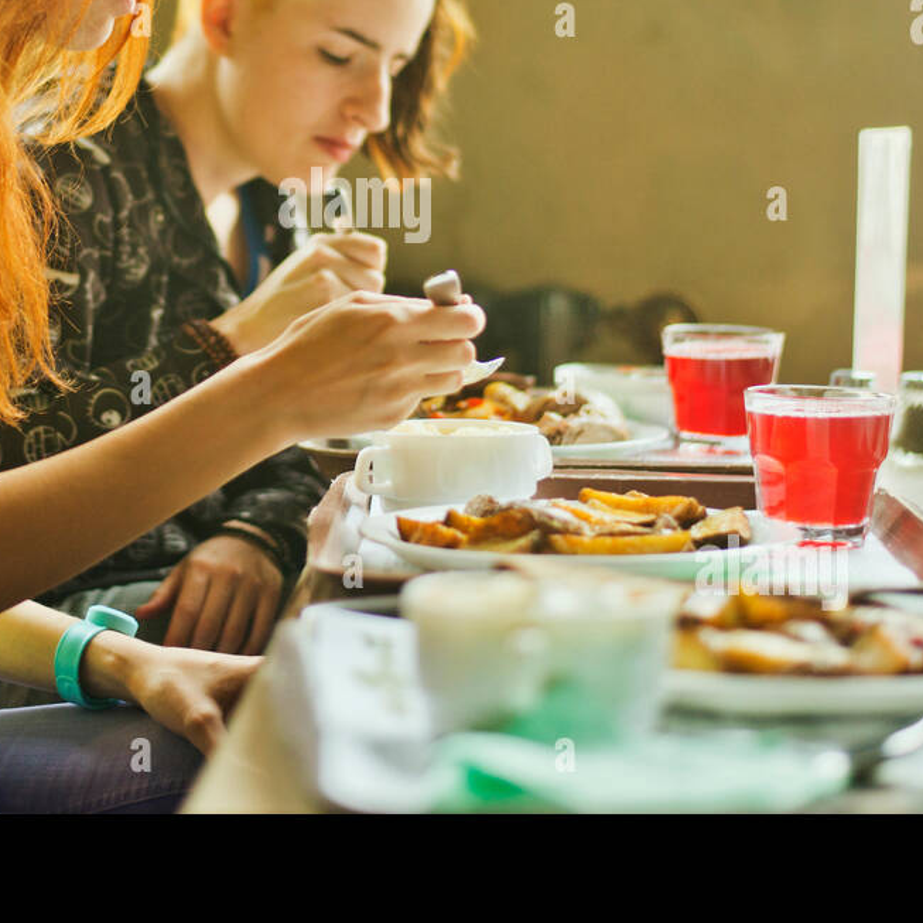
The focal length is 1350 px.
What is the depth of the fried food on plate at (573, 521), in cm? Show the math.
Endpoints: (397, 521), (747, 521)
True span ~ 23.5 cm
Span in pixels = 747 - 397 = 350 px
Depth = focal length * true span / span in pixels = 1350 * 23.5 / 350 = 90.6 cm
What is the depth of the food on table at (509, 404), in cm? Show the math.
Endpoints: (430, 398), (628, 439)
True span ~ 23.4 cm
Span in pixels = sqrt((628 - 430)**2 + (439 - 398)**2) = 202 px
Depth = focal length * true span / span in pixels = 1350 * 23.4 / 202 = 156.4 cm
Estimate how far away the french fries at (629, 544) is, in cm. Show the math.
Endpoints: (549, 546), (692, 541)
True span ~ 9.3 cm
Span in pixels = sqrt((692 - 549)**2 + (546 - 541)**2) = 143 px
Depth = focal length * true span / span in pixels = 1350 * 9.3 / 143 = 87.8 cm
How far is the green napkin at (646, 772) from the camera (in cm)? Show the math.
Endpoints: (452, 772), (850, 772)
True span ~ 15.7 cm
Span in pixels = 850 - 452 = 398 px
Depth = focal length * true span / span in pixels = 1350 * 15.7 / 398 = 53.3 cm
